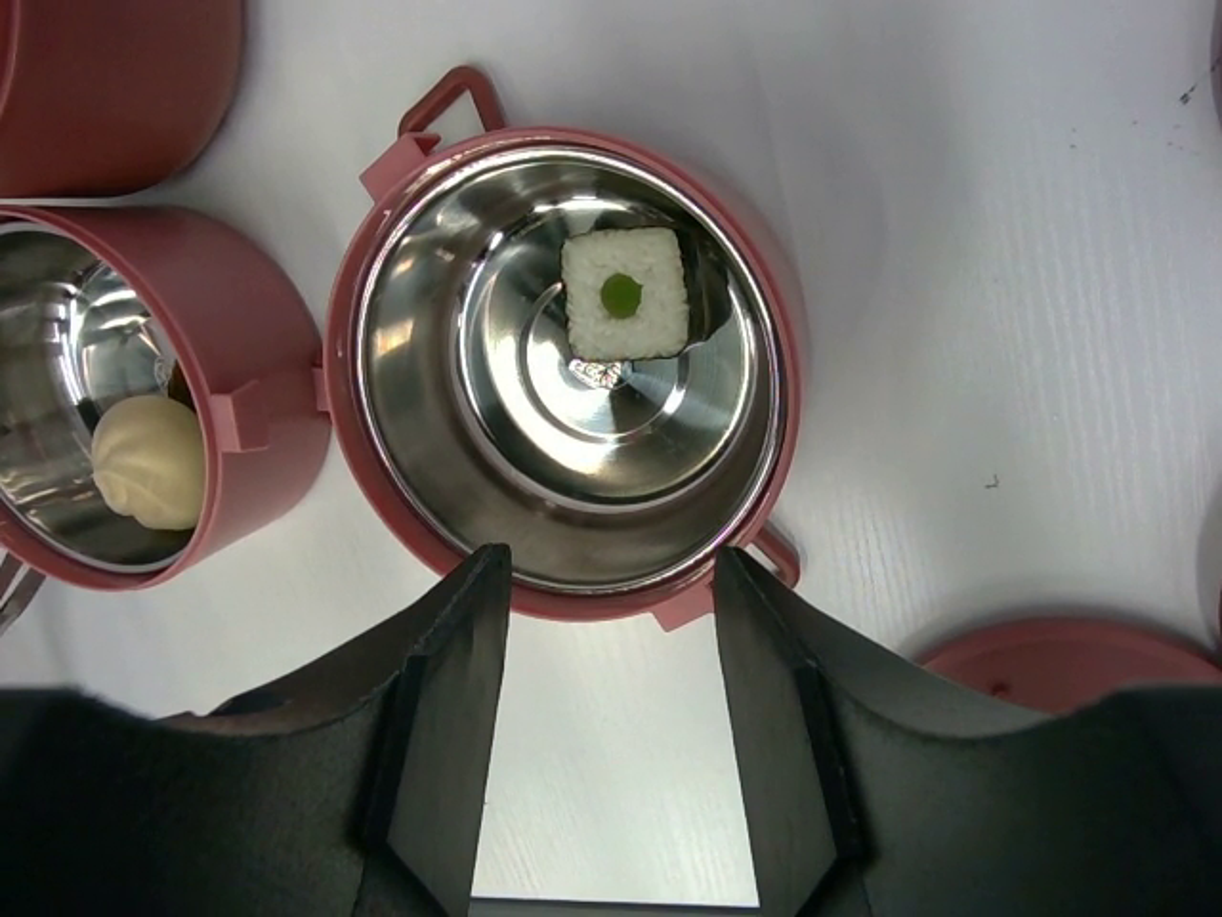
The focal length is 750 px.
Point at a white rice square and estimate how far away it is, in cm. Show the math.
Location: (638, 253)
Opposite edges: (618, 229), (632, 358)
Apparent size = sqrt((632 - 618)^2 + (358 - 229)^2) = 130 px
Physical size ≈ 4.0 cm
Distance from the camera = focal length * physical size / apparent size = 750 * 4.0 / 130 = 23.1 cm
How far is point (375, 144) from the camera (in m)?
0.271
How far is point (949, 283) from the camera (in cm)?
23.4
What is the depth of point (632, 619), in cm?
30.5
